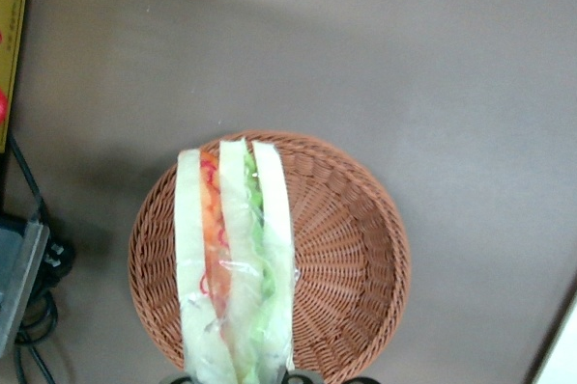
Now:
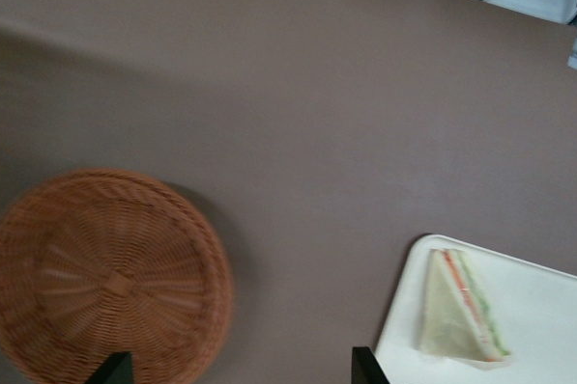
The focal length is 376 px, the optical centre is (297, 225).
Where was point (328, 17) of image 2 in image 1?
out of view
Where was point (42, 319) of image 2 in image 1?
hidden
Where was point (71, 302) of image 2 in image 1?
hidden
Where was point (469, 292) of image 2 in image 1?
out of view
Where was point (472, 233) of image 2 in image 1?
out of view
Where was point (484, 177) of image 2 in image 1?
out of view
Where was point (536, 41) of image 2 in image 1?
out of view
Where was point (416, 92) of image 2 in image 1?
out of view
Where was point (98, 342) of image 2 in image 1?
hidden
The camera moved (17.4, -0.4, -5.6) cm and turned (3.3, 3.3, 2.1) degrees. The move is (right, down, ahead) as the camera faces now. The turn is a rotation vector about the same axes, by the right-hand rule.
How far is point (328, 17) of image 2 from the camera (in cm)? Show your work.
Same point in image 1: out of view, so can't triangulate
Estimated depth: about 46.9 cm
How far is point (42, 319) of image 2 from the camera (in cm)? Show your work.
Same point in image 1: hidden, so can't triangulate
Estimated depth: about 48.0 cm
